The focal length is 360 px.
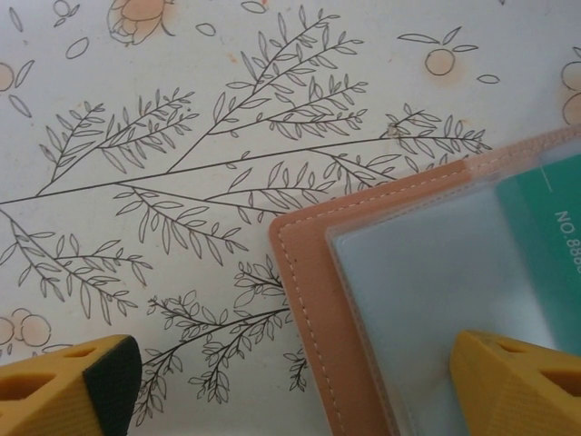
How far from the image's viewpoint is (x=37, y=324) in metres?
0.104

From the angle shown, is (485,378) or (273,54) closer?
(485,378)

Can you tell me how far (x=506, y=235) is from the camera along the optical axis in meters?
0.093

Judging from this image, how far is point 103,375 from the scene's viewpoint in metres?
0.075

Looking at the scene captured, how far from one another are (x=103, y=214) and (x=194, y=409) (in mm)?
62

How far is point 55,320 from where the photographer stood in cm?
10.4

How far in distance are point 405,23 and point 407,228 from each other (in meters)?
0.061

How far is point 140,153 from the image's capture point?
0.346 ft

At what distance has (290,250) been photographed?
100mm

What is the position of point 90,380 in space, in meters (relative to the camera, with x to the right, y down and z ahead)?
(-0.039, 0.032, 0.071)

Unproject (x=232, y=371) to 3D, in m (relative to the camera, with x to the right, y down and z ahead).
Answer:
(-0.015, 0.043, 0.101)

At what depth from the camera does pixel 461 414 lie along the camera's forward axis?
91mm

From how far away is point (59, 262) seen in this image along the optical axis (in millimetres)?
104

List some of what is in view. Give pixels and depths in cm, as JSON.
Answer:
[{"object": "card holder", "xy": [309, 301], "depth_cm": 9.8}]

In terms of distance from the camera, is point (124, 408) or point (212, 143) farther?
point (212, 143)

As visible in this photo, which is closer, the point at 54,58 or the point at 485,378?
the point at 485,378

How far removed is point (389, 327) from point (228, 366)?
0.046 m

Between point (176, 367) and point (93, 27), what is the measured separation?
0.105 meters
